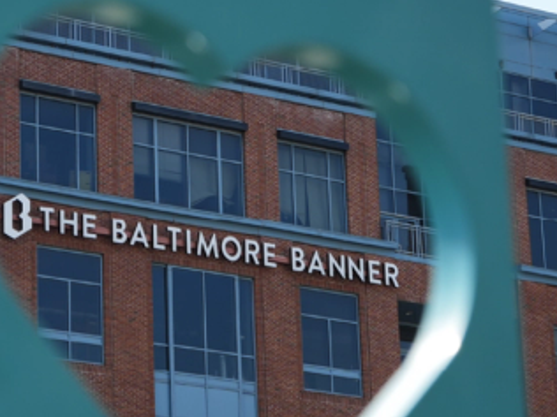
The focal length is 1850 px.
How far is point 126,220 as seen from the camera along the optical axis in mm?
42715

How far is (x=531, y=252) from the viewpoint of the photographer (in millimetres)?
49707

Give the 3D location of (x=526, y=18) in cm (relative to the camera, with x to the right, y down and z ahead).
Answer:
(832, -641, 6266)

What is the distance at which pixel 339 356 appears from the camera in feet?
148

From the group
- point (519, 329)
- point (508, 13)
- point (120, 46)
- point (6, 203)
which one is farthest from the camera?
point (508, 13)

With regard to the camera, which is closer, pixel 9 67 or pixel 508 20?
pixel 9 67

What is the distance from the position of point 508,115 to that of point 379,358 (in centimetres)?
1170

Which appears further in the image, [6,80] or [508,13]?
[508,13]

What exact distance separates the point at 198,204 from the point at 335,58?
33333 millimetres

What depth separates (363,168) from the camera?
47.6m

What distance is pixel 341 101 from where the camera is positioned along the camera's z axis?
4793 centimetres

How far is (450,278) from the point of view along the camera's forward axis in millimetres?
11531

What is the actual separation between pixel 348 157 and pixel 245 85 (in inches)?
135

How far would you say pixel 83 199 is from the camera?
139 feet

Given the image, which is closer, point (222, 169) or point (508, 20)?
point (222, 169)

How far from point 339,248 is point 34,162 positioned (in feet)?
26.7

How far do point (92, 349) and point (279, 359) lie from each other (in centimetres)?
478

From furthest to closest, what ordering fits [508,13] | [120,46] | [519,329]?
[508,13] > [120,46] > [519,329]

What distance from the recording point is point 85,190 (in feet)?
140

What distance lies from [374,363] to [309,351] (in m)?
1.73

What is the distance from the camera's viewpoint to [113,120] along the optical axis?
43953mm

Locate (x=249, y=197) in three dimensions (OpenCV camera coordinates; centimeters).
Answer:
(-71, -26, 4507)

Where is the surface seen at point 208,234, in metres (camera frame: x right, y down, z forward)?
(-1.65, 0.63, 43.67)
